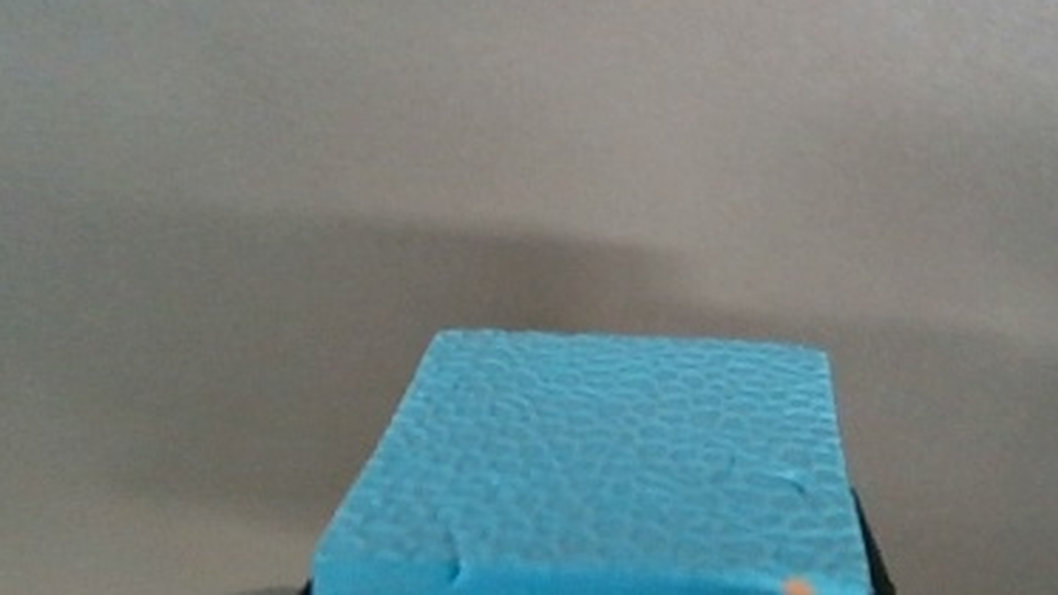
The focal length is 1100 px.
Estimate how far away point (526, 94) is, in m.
0.223
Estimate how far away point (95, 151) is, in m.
0.225
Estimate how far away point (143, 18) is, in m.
0.219
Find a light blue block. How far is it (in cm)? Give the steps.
Position in the image: (594, 590)
Edges: (313, 577), (869, 577)
Span in pixels = 869 - 313 = 556 px
True span ≈ 5.7 cm
Depth = focal length × true span / span in pixels = 1100 × 5.7 / 556 = 11.3 cm
